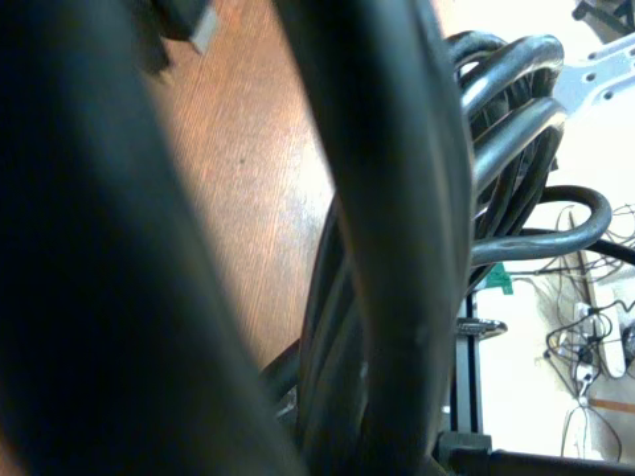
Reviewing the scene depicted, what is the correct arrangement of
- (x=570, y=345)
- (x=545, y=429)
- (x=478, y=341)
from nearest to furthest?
1. (x=478, y=341)
2. (x=545, y=429)
3. (x=570, y=345)

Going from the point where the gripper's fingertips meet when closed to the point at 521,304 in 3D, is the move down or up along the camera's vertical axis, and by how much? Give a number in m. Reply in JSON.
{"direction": "down", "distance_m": 0.202}

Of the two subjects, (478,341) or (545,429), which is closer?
(478,341)

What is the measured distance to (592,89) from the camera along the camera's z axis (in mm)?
281

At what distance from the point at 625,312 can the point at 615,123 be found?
152.3cm

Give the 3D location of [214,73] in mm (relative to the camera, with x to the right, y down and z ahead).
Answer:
(-108, -174, 461)

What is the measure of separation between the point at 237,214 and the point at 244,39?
0.22 metres

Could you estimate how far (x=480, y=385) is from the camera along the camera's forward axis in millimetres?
383

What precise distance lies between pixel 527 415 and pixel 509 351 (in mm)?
204

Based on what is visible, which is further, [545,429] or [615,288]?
[615,288]

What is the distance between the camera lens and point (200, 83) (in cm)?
45.1

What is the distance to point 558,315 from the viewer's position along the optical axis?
1.50 metres

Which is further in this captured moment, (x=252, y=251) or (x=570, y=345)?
(x=570, y=345)

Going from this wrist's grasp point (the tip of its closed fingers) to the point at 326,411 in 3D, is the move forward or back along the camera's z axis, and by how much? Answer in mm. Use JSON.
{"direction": "back", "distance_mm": 41}

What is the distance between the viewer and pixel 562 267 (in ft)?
5.16

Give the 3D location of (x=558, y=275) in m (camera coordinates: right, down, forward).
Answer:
(0.914, 0.143, 1.565)

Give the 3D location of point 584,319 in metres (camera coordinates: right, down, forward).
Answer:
(0.972, 0.297, 1.498)

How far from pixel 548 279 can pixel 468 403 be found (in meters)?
1.38

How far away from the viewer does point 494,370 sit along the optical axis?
1346 mm

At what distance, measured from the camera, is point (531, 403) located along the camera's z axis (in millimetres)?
1342

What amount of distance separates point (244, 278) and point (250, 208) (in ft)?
0.23

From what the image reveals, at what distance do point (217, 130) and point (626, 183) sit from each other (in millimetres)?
1686

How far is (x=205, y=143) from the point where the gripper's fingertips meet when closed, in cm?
37.3

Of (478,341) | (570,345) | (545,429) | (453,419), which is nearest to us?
(453,419)

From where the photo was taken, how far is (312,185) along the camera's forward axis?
0.44m

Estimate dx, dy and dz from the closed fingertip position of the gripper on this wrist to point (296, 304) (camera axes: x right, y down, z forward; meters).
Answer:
(-0.023, 0.026, 0.294)

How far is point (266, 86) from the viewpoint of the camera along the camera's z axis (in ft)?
1.54
